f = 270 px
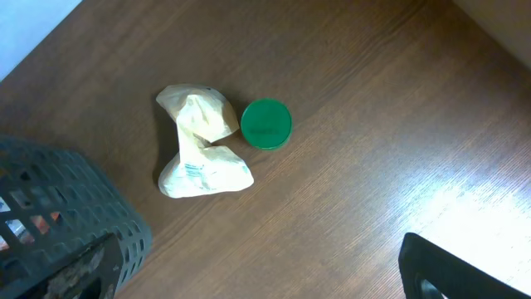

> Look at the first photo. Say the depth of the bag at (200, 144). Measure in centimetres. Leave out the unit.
38.1
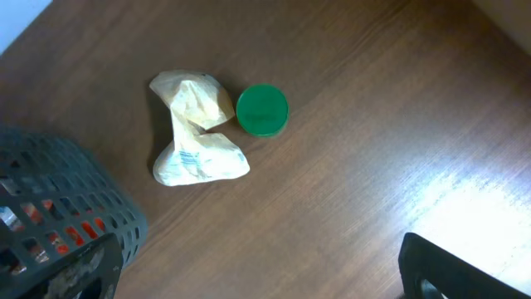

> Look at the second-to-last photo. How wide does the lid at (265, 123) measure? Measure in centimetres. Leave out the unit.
6.7
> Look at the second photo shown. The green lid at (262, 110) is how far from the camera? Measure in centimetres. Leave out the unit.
34.0
